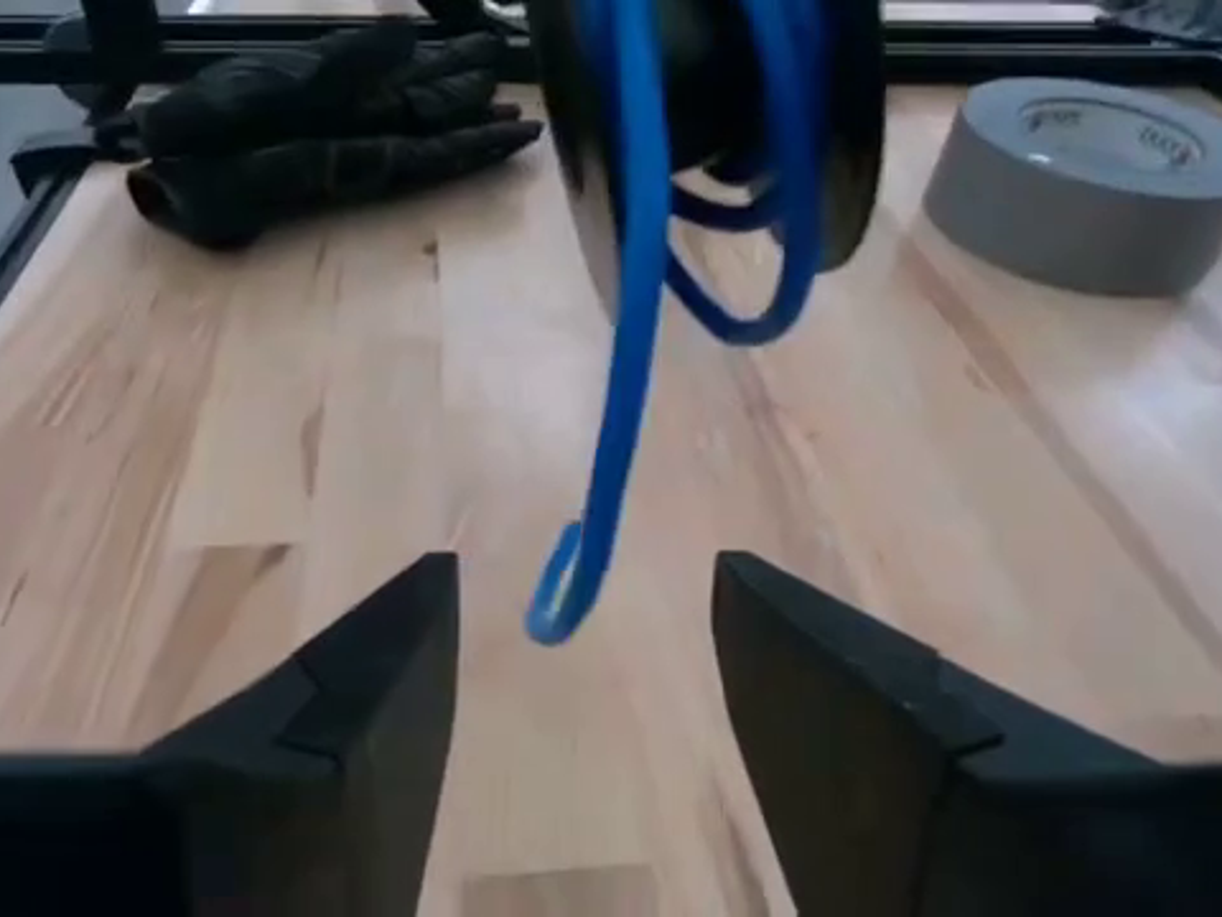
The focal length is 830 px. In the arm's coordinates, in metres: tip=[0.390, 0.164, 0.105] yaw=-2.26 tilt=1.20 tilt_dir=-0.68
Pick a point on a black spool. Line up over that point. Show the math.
Black spool: at (709, 54)
Where the gripper would land: (569, 913)
Offset right in the image ≈ 0.013 m
Offset up in the image ≈ 0.036 m
Image right, in the arm's axes = (cos(yaw), sin(yaw)) = (cos(-2.26), sin(-2.26)) = (-0.636, -0.772)
Image up, in the arm's axes = (-sin(yaw), cos(yaw)) = (0.772, -0.636)
Move = offset right * image right + offset up * image up = 0.013 * (-0.636, -0.772) + 0.036 * (0.772, -0.636) = (0.020, -0.033) m
New position = tip + move = (0.390, 0.164) + (0.020, -0.033) = (0.410, 0.131) m
Length of the move = sqrt(0.020^2 + (-0.033)^2) = 0.039 m
Lined up to begin with (within 0.02 m)? 0.039 >= 0.02, so no
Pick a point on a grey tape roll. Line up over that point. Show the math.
Grey tape roll: at (1098, 182)
Where the gripper would land: (569, 913)
Offset right in the image ≈ 0.236 m
Offset up in the image ≈ 0.268 m
Image right, in the arm's axes = (cos(yaw), sin(yaw)) = (cos(-2.26), sin(-2.26)) = (-0.636, -0.772)
Image up, in the arm's axes = (-sin(yaw), cos(yaw)) = (0.772, -0.636)
Move = offset right * image right + offset up * image up = 0.236 * (-0.636, -0.772) + 0.268 * (0.772, -0.636) = (0.057, -0.353) m
New position = tip + move = (0.390, 0.164) + (0.057, -0.353) = (0.447, -0.189) m
Length of the move = sqrt(0.057^2 + (-0.353)^2) = 0.358 m
Lined up to begin with (within 0.02 m)? 0.358 >= 0.02, so no
